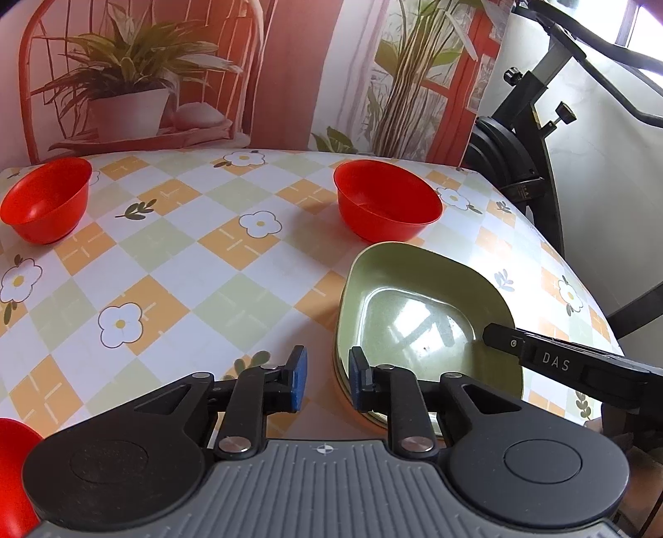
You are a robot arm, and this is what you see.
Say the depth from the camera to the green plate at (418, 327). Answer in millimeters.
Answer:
Roughly 215 millimeters from the viewpoint.
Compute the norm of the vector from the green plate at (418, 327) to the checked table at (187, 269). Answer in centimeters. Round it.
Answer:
It comes to 19 centimeters.
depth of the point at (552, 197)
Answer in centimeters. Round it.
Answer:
Estimated at 58 centimeters.
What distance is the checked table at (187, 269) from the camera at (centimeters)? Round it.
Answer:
I'd estimate 25 centimeters.
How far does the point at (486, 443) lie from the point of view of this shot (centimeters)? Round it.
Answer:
It's roughly 5 centimeters from the lens.
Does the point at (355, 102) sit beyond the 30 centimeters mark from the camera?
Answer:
yes
